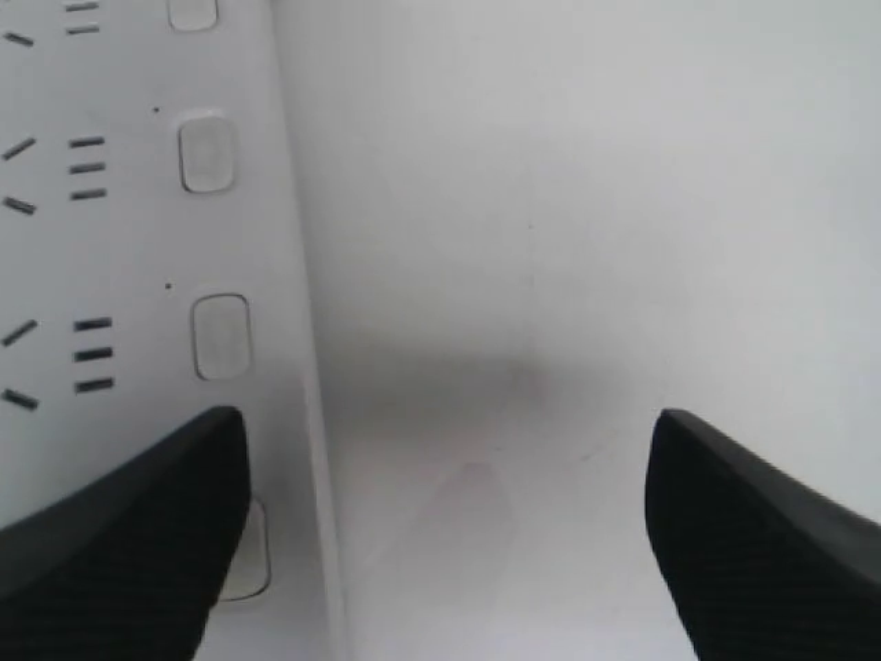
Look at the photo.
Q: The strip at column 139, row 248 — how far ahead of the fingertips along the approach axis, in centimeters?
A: 3.9 cm
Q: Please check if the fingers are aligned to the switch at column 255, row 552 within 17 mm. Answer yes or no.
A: no
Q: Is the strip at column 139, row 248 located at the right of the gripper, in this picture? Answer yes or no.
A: no
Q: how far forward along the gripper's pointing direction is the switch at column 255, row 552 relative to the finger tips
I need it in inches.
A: 0.3 in
